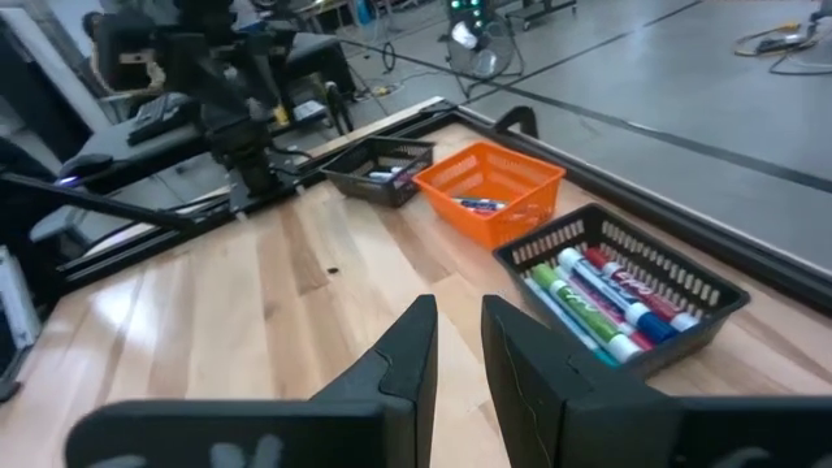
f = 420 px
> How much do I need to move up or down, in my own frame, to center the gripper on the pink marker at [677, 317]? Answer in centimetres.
10.6 cm down.
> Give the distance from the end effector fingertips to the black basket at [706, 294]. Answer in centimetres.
26.6 cm.
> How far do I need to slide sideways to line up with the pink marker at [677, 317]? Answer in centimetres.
17.8 cm to the right.
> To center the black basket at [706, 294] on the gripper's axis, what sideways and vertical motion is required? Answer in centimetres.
19.1 cm to the right, then 8.5 cm down.
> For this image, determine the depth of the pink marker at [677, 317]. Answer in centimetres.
30.3 cm.
